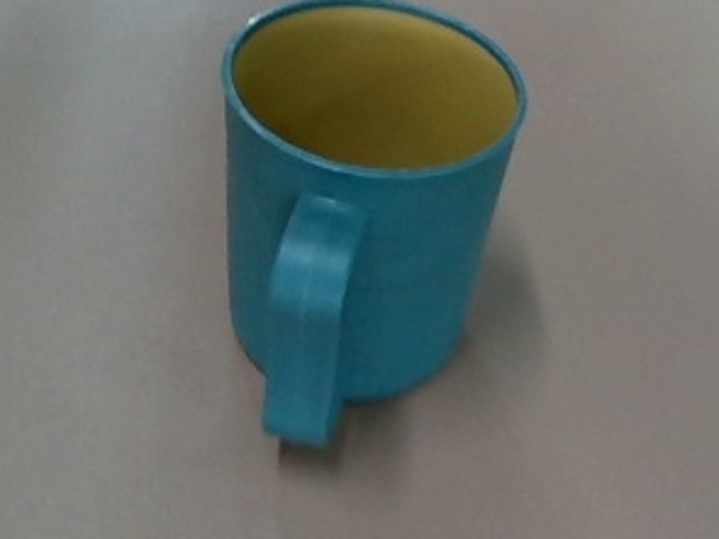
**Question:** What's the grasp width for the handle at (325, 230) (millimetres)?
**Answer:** 16 millimetres.

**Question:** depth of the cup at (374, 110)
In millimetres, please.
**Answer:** 292 millimetres.

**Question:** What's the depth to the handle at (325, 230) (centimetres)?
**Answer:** 22.2 centimetres.

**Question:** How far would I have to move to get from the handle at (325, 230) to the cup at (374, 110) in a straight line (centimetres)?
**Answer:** 8.0 centimetres.

